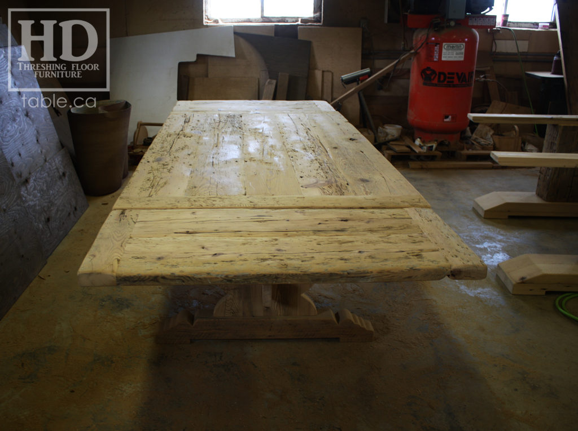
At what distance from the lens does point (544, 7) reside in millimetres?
5012

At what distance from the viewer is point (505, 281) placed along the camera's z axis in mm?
2385

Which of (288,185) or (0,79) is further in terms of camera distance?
(0,79)

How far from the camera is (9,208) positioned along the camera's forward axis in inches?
90.4

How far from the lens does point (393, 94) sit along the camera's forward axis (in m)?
5.02

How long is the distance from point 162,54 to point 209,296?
3336mm

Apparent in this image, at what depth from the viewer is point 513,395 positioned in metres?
1.68

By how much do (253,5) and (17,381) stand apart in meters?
4.25

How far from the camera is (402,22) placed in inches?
180

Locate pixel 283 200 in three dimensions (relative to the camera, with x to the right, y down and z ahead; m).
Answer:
(-0.02, -0.05, 1.50)

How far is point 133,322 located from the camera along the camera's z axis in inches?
81.9

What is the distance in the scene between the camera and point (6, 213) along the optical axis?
225 centimetres

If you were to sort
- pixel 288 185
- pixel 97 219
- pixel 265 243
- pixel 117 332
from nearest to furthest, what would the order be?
pixel 265 243, pixel 288 185, pixel 117 332, pixel 97 219

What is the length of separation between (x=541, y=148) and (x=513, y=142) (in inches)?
11.7

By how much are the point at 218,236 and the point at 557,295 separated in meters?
1.96

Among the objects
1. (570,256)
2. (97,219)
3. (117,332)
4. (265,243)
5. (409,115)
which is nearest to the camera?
(265,243)

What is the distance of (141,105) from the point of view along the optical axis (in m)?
4.70

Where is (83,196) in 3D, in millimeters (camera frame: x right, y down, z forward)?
(-1527, -139, 3295)

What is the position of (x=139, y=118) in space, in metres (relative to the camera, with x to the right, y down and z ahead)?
(-1.58, -1.03, 4.68)

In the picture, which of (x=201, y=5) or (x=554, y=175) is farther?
(x=201, y=5)

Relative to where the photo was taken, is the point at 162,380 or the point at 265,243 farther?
the point at 162,380

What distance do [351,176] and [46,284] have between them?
68.5 inches

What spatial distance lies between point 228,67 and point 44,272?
3.11 meters
